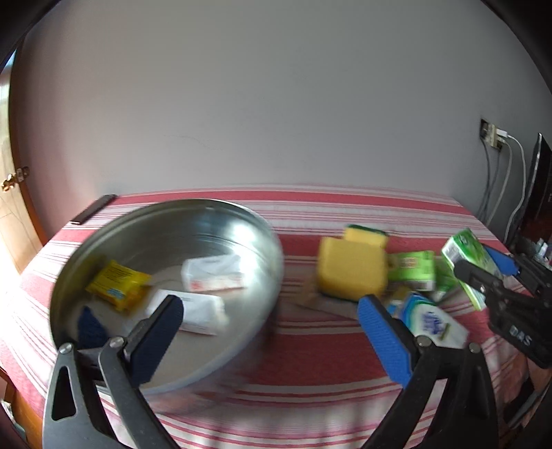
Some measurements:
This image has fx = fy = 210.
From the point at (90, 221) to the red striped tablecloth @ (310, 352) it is 51.3 cm.
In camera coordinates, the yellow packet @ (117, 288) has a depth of 19.2 cm.
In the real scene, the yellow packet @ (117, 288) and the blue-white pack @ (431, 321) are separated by 32.9 cm, point to point.
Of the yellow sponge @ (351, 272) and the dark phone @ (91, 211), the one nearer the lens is the yellow sponge.
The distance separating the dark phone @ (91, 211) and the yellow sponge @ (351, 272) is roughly 57.5 cm.
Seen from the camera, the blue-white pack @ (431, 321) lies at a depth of 13.8 cm.
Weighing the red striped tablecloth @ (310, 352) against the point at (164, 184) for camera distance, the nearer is the red striped tablecloth @ (310, 352).
